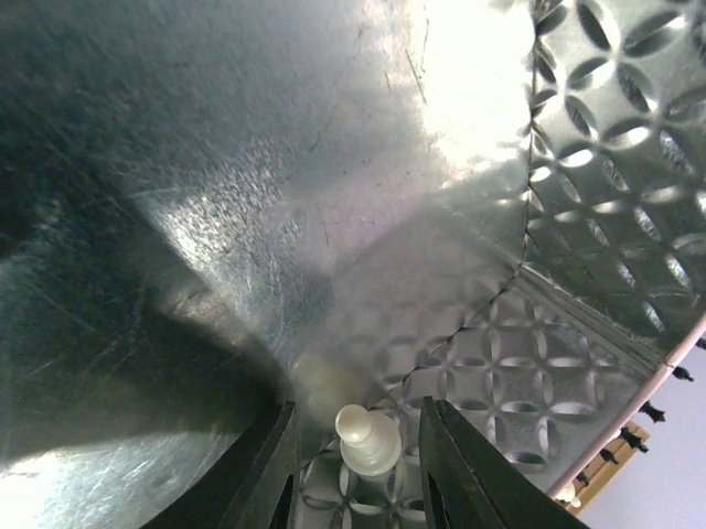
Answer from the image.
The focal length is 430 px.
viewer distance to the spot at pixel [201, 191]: 5.7 cm.
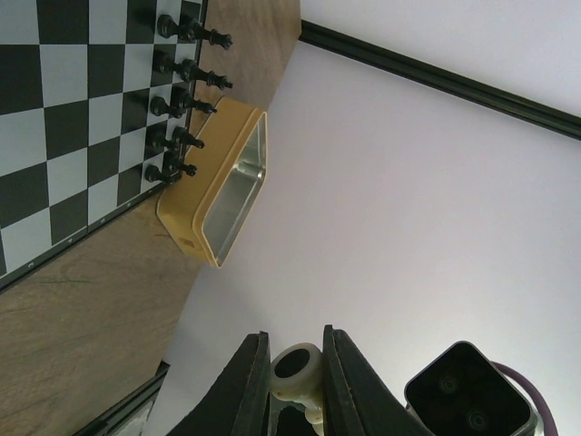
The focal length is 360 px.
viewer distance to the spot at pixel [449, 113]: 72.5 cm.
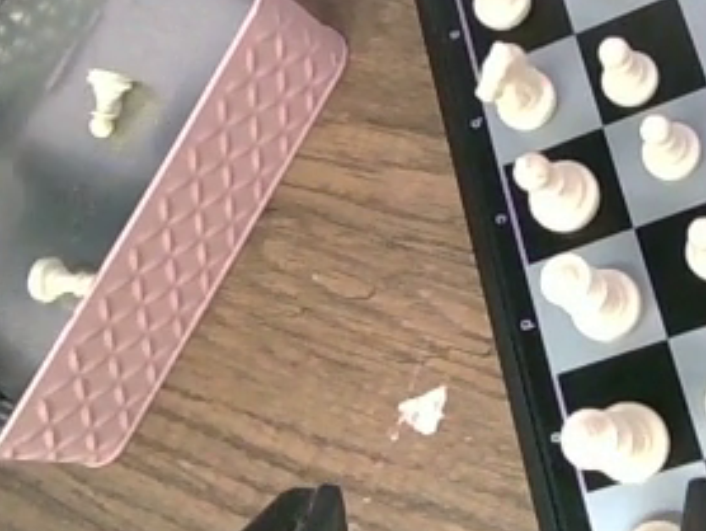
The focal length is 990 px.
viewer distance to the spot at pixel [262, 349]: 33.3 cm.
